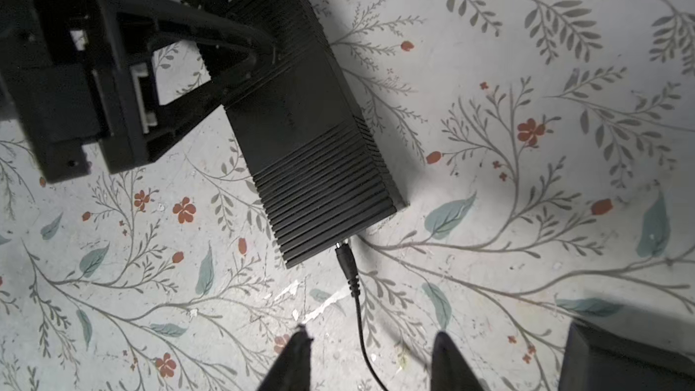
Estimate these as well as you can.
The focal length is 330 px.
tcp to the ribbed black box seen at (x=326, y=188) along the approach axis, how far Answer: 8.4 cm
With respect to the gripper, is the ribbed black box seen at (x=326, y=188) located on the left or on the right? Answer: left
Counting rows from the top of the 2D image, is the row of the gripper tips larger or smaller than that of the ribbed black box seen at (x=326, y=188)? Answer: larger
